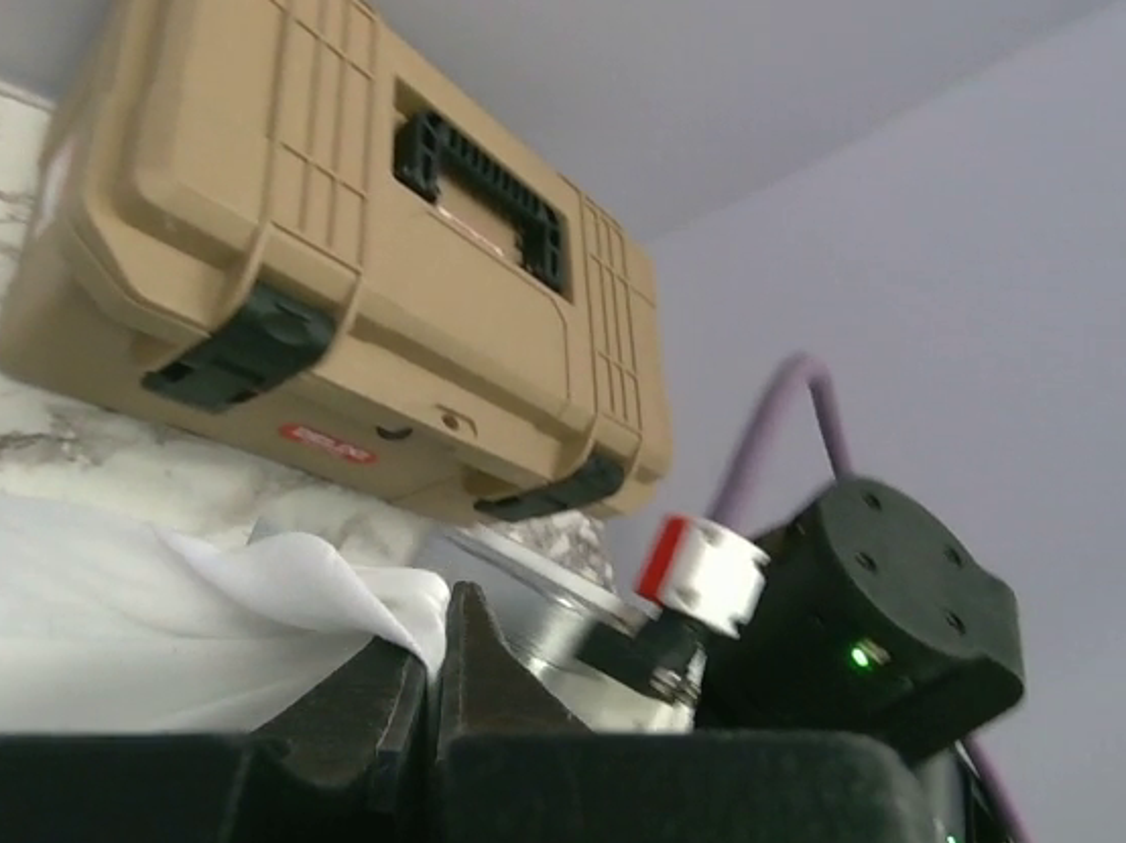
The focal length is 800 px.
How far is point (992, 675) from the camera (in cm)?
19.7
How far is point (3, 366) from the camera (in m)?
0.455
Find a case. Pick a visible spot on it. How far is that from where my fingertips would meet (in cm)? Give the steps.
Where the fingertips would meet: pixel (448, 598), depth ≈ 14.9 cm
Case: pixel (338, 267), depth ≈ 38.5 cm
Ahead = object depth − fingertip depth = 38.5 − 14.9 = 23.6 cm
Right of the fingertips ≈ -6.4 cm
Down from the fingertips ≈ -13.0 cm
Straight-line distance = √(ahead² + right² + down²) = √(23.6² + (-6.4)² + (-13.0)²) = 27.7 cm
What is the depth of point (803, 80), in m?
0.672
